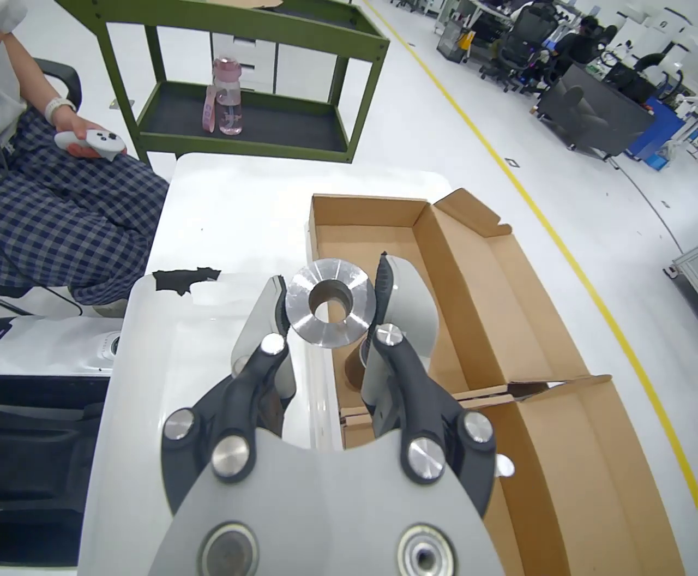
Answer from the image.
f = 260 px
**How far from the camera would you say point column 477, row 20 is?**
Approximately 348.4 cm

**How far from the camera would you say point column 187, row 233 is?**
Approximately 41.9 cm

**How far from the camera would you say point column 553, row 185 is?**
Approximately 220.6 cm

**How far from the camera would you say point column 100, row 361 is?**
Approximately 48.6 cm

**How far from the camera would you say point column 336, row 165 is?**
Approximately 57.9 cm

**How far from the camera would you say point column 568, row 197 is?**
Approximately 216.1 cm

